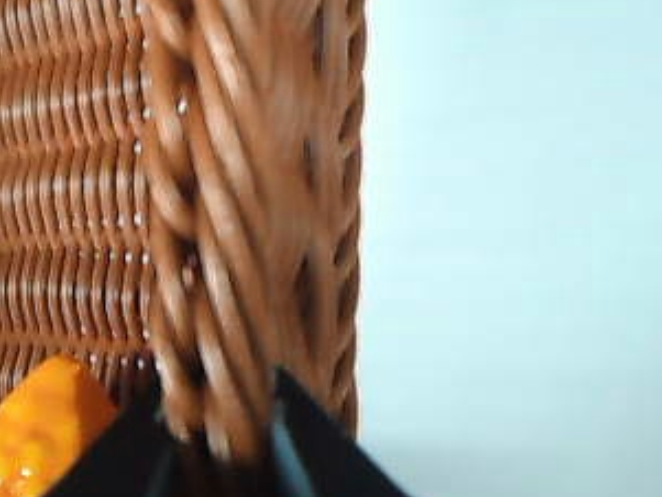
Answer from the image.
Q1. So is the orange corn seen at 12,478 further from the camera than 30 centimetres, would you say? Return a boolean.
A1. false

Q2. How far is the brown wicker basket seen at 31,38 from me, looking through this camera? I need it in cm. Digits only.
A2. 22.5

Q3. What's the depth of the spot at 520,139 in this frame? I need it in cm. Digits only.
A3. 38.1

